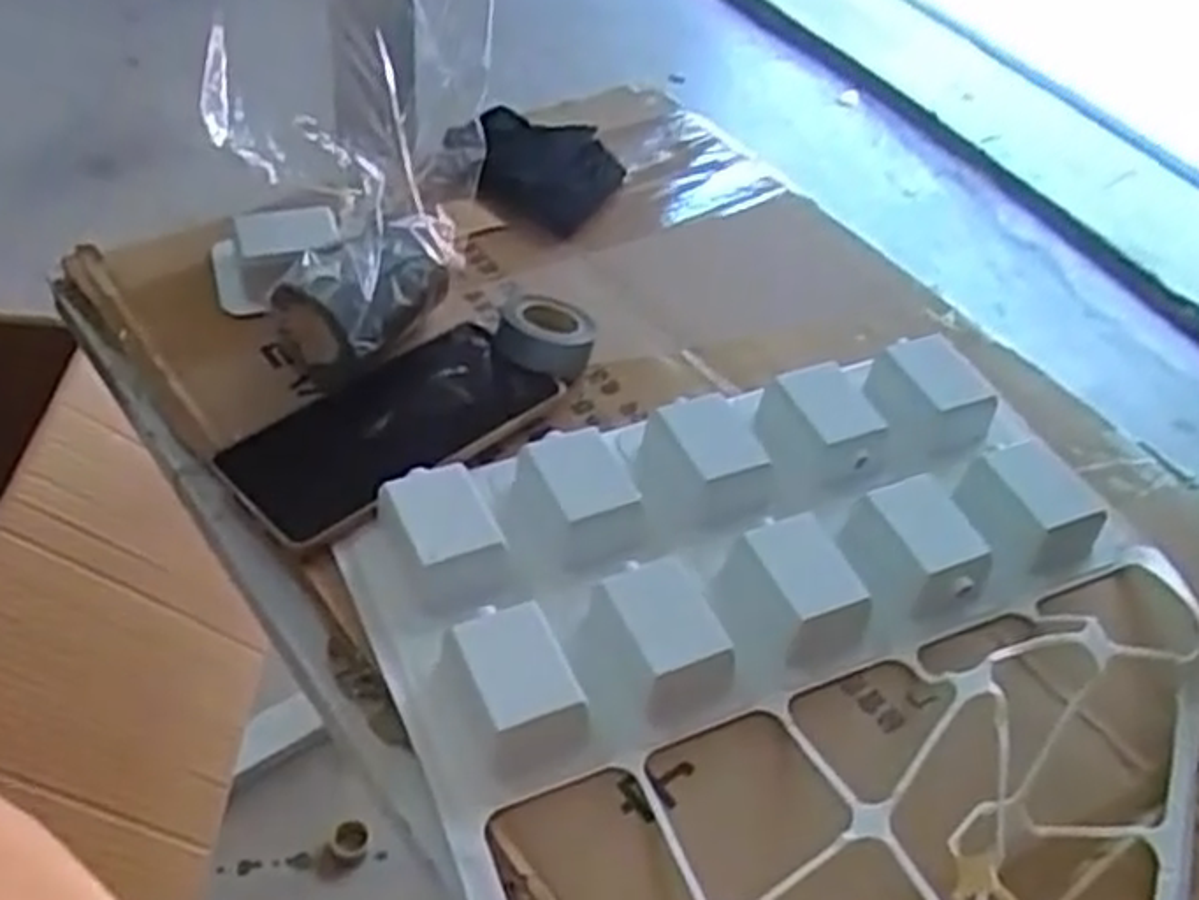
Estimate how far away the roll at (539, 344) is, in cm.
61.5
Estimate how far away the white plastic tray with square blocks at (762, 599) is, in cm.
53.0
